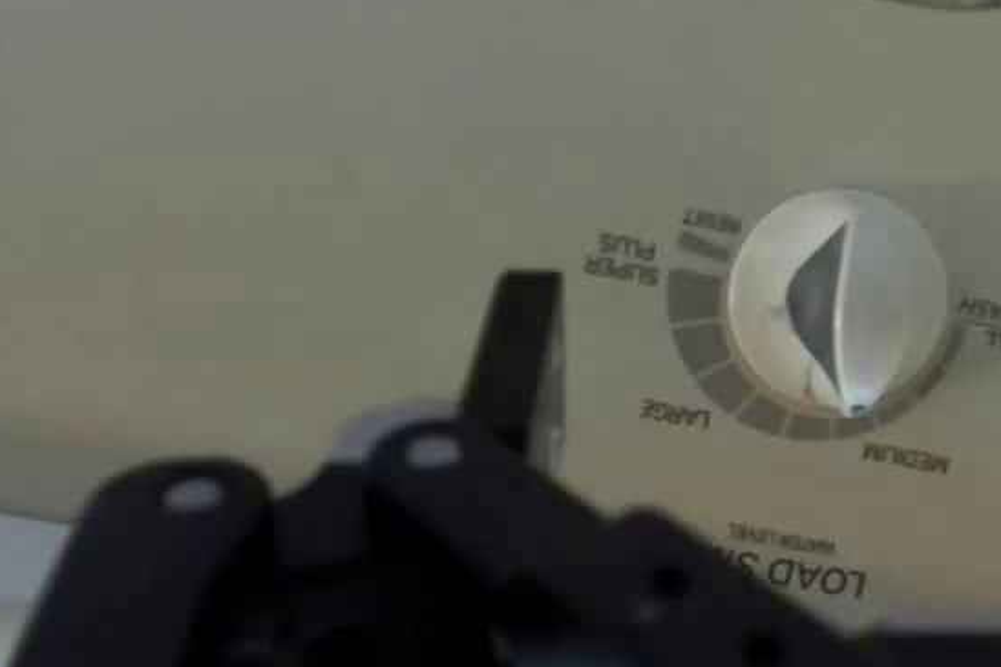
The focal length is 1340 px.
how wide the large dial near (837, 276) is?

Approximately 1.6 in.

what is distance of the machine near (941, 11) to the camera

Approximately 9.7 in.

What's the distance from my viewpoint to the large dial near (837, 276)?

Approximately 8.8 in.

